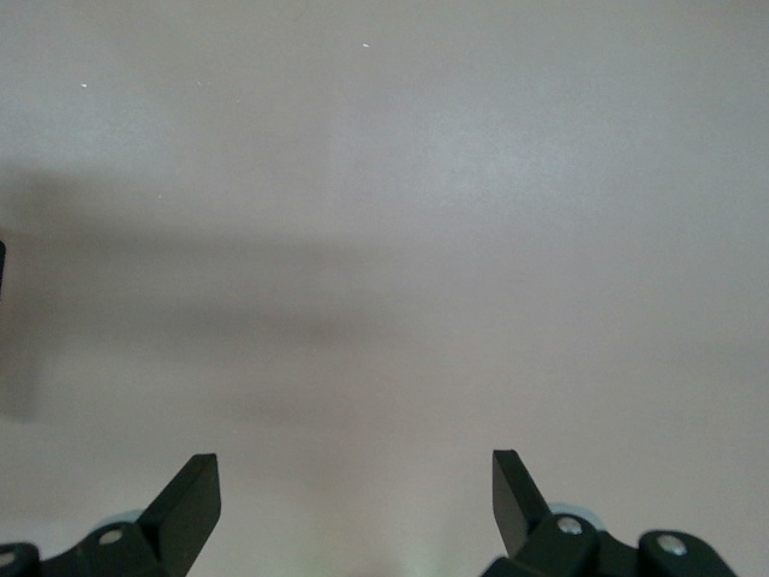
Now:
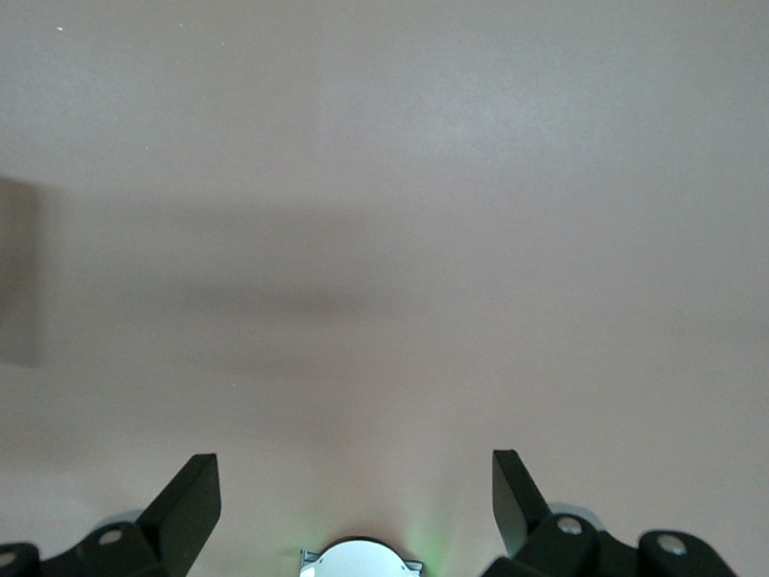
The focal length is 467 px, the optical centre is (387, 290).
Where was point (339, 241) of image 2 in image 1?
[344, 289]
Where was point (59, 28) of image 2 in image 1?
[83, 84]
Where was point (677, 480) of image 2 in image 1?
hidden
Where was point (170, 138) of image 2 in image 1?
[182, 188]
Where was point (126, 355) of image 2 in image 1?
[128, 399]
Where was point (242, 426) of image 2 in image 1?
[241, 473]
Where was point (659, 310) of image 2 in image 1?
[661, 362]
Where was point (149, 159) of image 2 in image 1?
[161, 207]
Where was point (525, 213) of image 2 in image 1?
[528, 265]
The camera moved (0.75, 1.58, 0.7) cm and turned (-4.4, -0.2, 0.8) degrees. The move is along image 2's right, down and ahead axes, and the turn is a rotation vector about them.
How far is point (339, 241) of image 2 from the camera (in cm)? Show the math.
In image 1: (344, 289)
Lens distortion: small
With the camera's turn undone = (344, 289) rotated by (4.4, 0.2, -0.8) degrees = (345, 254)
Disparity in y = 254 - 241 = 13 px
Pixels from centre = 254 - 290 = -36 px
Depth = (focal length * move down - pixels from centre * move ahead) / disparity = (467 * 1.58 - (-36) * 0.7) / 13 = (737.86 - (-25.2)) / 13 = 763.06 / 13 = 58.7 cm
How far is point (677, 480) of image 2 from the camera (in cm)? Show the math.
In image 1: hidden, so can't triangulate
Depth by eye ~ 65.4 cm
